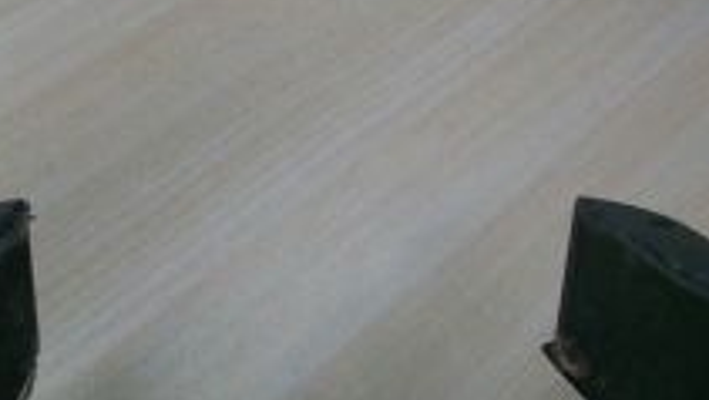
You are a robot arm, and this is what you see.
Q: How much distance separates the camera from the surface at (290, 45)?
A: Roughly 15.9cm.
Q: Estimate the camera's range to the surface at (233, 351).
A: About 12.3cm.
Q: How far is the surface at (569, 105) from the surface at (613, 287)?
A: That's roughly 7.6cm.
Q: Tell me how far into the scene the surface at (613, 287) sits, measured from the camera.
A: The depth is 9.2cm.
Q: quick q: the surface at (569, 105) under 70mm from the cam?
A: no
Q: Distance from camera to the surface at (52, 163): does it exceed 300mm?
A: no
